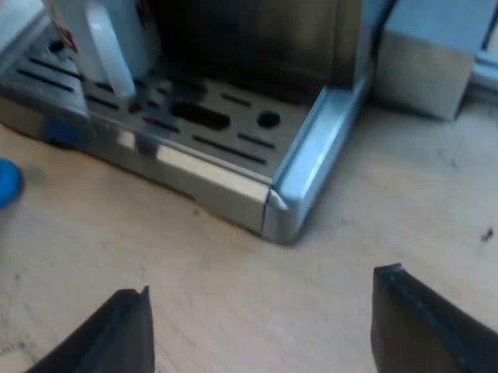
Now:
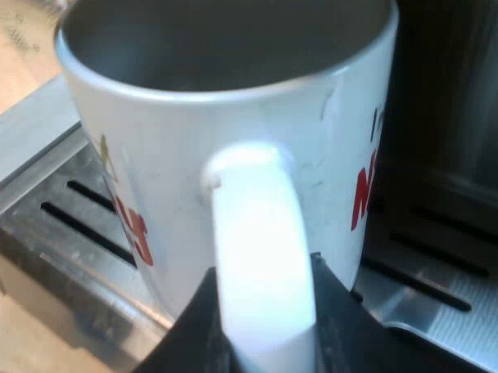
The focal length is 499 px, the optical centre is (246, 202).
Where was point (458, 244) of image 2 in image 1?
[218, 60]
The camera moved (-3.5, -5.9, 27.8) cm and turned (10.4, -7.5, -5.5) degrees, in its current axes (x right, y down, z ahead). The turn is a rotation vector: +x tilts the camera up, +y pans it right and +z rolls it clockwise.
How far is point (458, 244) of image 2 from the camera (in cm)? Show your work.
Same point in image 1: (218, 60)
Lens distortion: small
Without the rotation = (218, 60) rotated by (-10.4, 7.5, 5.5) degrees = (292, 155)
Disparity in x = 292 − 458 = -166 px
Pixels from centre = 292 − 246 = 46 px
Depth = (focal length × move right − pixels from centre × move ahead) ÷ disparity = (499 × (-3.5) − 46 × 27.8) ÷ (-166) = (-1746.5 − 1278.8) ÷ (-166) = -3025.3 ÷ (-166) = 18.2 cm
